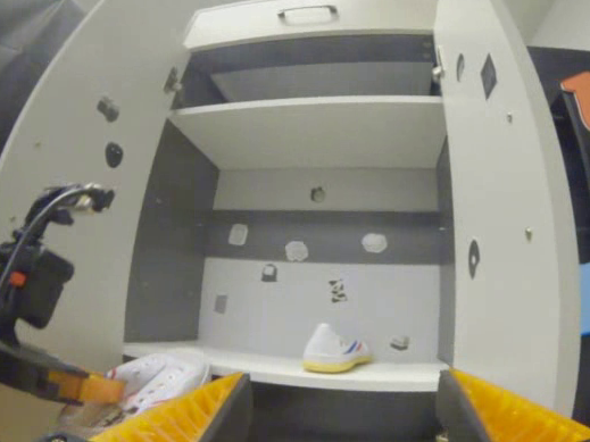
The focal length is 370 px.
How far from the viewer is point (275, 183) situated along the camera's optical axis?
32.02 inches

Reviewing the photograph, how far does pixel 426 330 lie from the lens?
2.125 feet

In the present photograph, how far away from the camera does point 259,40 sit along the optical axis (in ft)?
2.000

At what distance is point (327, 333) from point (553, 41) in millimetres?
2312

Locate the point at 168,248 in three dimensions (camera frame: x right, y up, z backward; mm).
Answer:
(-240, -57, -656)

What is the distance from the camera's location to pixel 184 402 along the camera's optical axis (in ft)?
0.376

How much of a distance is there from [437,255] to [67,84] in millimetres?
716

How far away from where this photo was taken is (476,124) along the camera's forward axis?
326 mm

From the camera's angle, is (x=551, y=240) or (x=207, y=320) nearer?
(x=551, y=240)

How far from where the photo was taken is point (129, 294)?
52.8 cm

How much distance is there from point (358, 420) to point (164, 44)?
2.782ft

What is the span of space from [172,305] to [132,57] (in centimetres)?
50.2

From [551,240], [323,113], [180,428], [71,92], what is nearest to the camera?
[180,428]

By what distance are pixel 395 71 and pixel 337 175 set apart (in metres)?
0.288

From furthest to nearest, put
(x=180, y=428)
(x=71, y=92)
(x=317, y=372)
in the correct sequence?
1. (x=317, y=372)
2. (x=71, y=92)
3. (x=180, y=428)

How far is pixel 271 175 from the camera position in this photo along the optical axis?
82.2 cm

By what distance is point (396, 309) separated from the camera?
2.218ft

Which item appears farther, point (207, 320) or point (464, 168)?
point (207, 320)

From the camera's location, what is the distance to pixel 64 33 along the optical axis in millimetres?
738

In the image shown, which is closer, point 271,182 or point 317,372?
point 317,372

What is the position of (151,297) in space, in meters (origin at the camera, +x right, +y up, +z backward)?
(-0.256, -0.150, -0.596)

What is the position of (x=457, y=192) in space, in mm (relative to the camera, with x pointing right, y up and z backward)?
(203, 41, -421)

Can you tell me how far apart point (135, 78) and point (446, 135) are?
546 mm
